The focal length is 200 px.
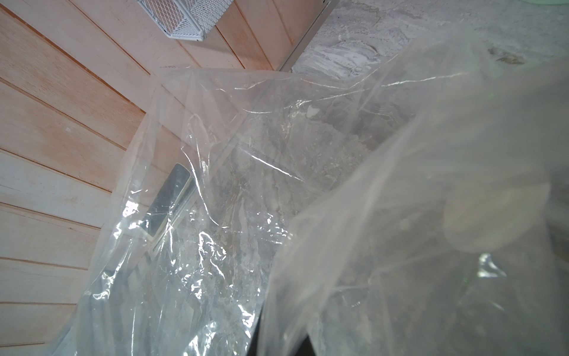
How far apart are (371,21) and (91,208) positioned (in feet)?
1.73

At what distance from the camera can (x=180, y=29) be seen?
0.906 ft

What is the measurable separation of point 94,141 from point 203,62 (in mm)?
211

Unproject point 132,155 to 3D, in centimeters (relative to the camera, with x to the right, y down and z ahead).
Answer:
(-25.6, -4.3, 34.6)

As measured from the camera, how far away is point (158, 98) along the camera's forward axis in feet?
1.11

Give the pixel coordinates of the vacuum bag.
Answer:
[215,172]

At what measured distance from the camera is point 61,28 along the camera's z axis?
243 millimetres

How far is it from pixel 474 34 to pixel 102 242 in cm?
58.4

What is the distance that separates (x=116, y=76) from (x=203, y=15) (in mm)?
177

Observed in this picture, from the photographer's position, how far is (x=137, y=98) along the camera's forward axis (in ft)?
1.05

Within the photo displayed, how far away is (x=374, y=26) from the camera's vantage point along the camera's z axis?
28.0cm

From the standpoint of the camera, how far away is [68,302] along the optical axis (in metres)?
0.39

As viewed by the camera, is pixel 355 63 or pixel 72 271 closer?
pixel 355 63

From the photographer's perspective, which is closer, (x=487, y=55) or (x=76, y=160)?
(x=487, y=55)

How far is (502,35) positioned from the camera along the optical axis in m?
0.18

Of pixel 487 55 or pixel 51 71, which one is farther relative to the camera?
pixel 51 71

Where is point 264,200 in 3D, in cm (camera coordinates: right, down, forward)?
(-2.0, 2.3, 26.0)

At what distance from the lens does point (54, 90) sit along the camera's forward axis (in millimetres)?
261
